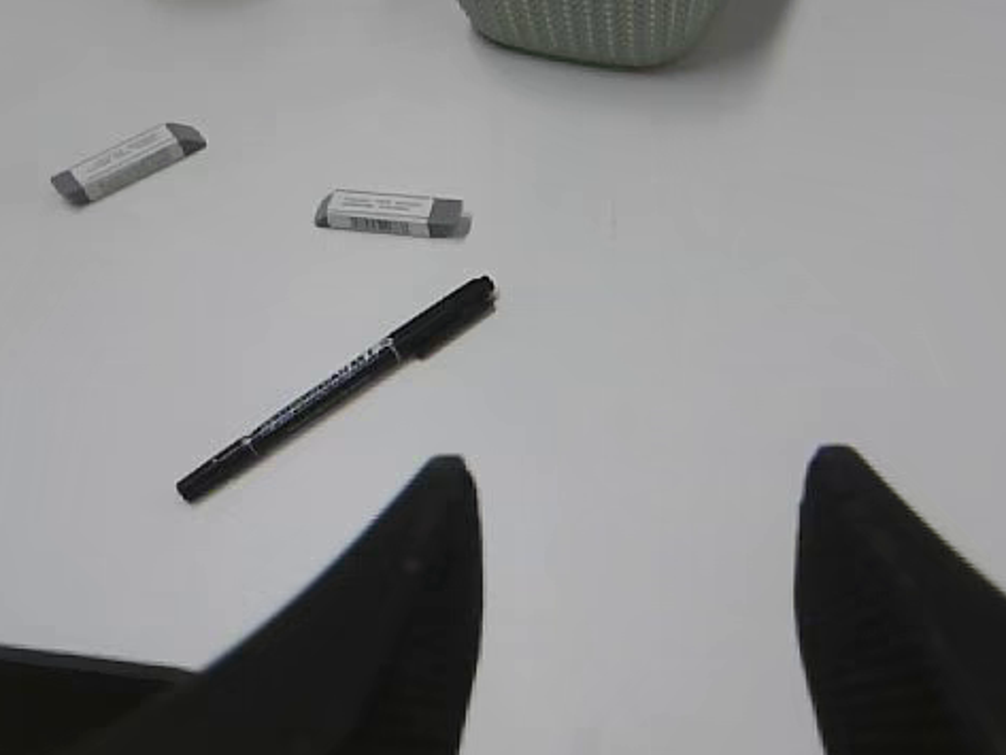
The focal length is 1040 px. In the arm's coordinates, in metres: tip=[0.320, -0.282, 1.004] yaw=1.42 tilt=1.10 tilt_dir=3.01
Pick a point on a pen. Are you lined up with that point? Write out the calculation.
Pen: pixel (337, 388)
Going straight down, the gripper lands: below the picture
Offset right in the picture ≈ -0.119 m
Offset up in the picture ≈ 0.168 m
Picture right, in the arm's axes = (cos(yaw), sin(yaw)) = (cos(1.42), sin(1.42)) = (0.150, 0.989)
Picture up, in the arm's axes = (-sin(yaw), cos(yaw)) = (-0.989, 0.150)
Move = offset right · picture right + offset up · picture up = -0.119 · (0.150, 0.989) + 0.168 · (-0.989, 0.150) = (-0.184, -0.092) m
New position = tip + move = (0.320, -0.282) + (-0.184, -0.092) = (0.136, -0.374) m
Distance to move = √((-0.184)² + (-0.092)²) = 0.206 m
Lined up (within 0.02 m)? 0.206 ≥ 0.02, so no
